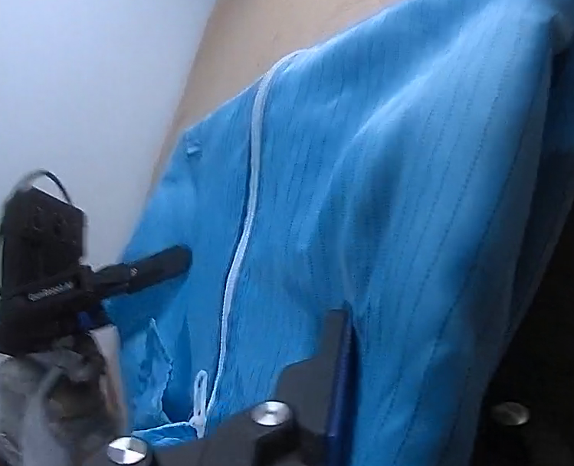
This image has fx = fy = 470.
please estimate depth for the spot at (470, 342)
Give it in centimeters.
7.3
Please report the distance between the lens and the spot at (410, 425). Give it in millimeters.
72
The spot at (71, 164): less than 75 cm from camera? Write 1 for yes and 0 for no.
1
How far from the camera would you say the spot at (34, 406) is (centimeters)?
27.1
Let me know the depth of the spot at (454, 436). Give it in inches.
2.8
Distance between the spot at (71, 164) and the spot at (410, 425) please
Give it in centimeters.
53.9
